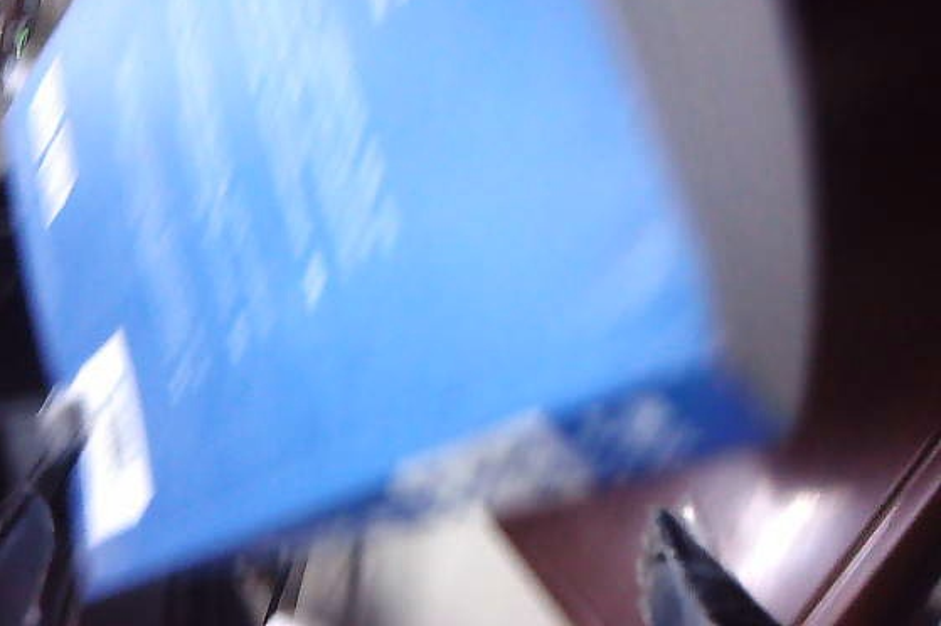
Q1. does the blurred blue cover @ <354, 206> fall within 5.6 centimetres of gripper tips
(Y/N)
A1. N

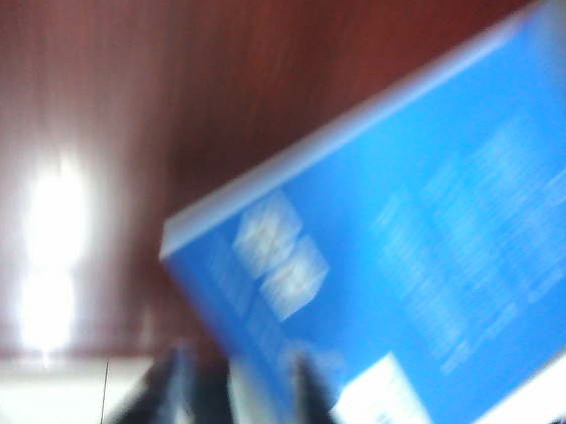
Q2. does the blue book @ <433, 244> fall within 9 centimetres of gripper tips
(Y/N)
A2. N

